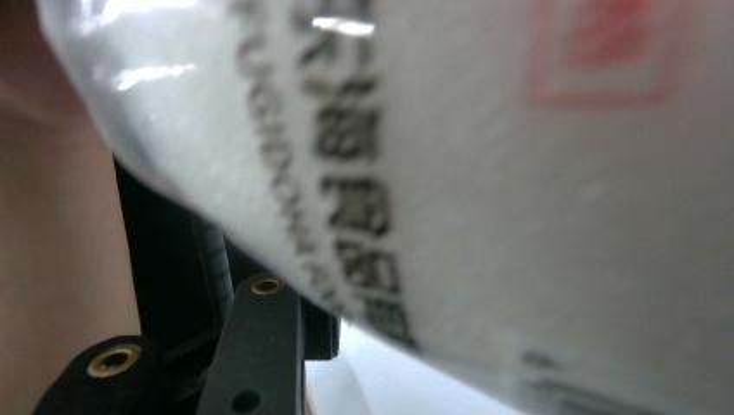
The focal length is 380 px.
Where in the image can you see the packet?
(520, 173)

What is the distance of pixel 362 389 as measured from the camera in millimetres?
275

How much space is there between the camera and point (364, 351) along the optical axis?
0.299m

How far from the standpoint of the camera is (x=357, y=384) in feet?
0.921

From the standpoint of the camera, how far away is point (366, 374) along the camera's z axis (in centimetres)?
28.3

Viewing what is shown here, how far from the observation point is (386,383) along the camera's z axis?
0.267m
